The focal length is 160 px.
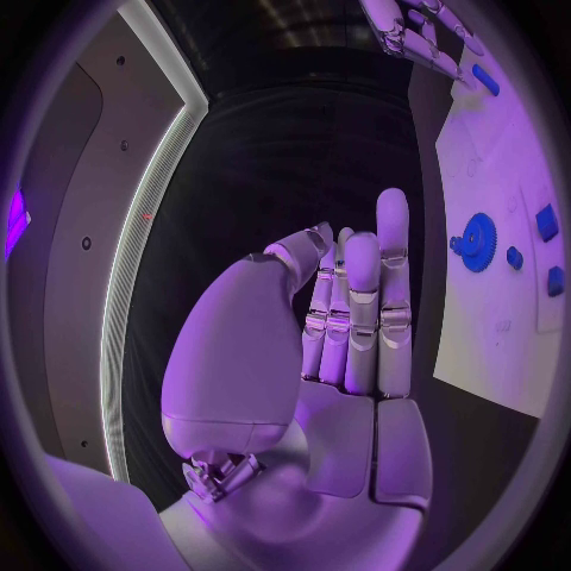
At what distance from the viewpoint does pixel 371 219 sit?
0.521 m

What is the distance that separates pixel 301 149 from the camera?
689 millimetres

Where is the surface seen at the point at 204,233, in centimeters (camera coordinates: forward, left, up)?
(81.4, 46.5, 23.4)

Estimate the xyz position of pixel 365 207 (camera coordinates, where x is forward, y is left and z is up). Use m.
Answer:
(0.535, -0.285, 0.233)

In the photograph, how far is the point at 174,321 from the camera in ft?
2.614

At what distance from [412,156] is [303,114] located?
0.607 meters

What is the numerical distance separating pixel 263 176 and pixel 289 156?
153mm

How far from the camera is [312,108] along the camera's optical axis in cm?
72.4

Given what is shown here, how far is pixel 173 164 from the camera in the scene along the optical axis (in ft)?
3.882

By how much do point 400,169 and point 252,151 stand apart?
764mm

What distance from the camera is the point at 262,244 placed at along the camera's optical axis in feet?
2.189

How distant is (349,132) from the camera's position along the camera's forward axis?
616 millimetres

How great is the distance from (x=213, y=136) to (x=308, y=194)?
1.053m

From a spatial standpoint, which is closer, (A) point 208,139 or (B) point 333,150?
(B) point 333,150

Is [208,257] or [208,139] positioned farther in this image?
[208,139]

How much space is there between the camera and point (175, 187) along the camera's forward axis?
3.549 ft

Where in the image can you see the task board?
[500, 321]
